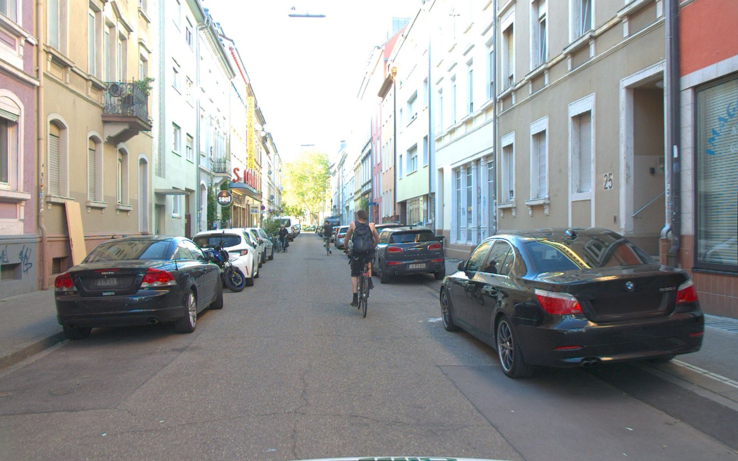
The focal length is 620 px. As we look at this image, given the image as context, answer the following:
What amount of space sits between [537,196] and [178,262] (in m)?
10.8

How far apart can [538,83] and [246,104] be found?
147 ft

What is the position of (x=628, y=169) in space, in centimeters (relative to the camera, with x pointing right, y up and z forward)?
(483, 105, 1184)

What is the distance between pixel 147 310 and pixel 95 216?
33.4ft

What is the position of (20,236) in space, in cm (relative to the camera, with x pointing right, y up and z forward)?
(-722, -18, 1265)

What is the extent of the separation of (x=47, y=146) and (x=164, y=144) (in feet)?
39.7

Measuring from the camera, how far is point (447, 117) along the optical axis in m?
27.0

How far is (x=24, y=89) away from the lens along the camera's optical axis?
12884 mm

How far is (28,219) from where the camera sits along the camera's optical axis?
13091 mm

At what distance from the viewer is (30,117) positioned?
1317cm

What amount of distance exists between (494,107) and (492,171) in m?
2.37

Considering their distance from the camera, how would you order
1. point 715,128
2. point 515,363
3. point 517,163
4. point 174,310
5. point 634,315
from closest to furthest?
point 634,315 < point 515,363 < point 174,310 < point 715,128 < point 517,163

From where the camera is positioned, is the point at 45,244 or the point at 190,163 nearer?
the point at 45,244

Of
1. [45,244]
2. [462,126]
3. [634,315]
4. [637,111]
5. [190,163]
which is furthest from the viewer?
[190,163]

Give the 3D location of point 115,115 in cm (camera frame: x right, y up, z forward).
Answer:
(-766, 314, 1829)

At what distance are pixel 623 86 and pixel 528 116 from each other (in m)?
5.33

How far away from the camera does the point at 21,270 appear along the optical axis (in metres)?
12.7

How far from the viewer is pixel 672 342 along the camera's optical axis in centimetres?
567

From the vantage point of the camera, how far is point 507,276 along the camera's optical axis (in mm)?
6838

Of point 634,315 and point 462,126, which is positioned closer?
point 634,315

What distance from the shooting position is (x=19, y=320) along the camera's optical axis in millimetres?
9690

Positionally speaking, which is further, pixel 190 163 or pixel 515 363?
pixel 190 163

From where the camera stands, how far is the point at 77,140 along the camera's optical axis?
616 inches
